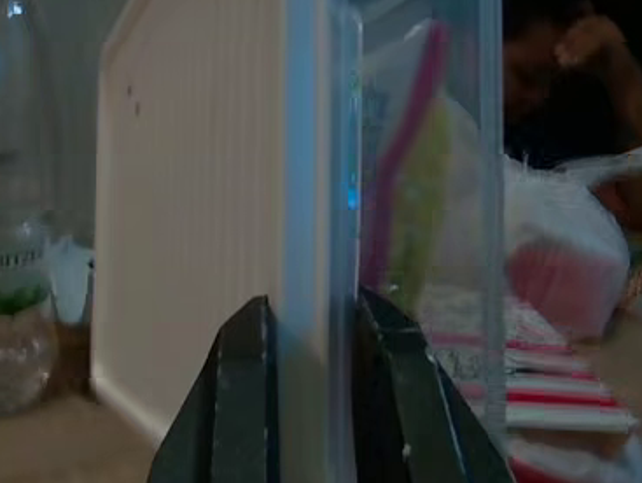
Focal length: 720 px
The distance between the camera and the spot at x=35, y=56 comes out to fourteen inches.
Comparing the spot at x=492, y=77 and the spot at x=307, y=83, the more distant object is the spot at x=492, y=77.
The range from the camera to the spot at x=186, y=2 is seven inches.
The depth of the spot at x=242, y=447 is three inches.
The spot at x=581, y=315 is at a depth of twenty-five inches.
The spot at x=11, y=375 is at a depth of fifteen inches.
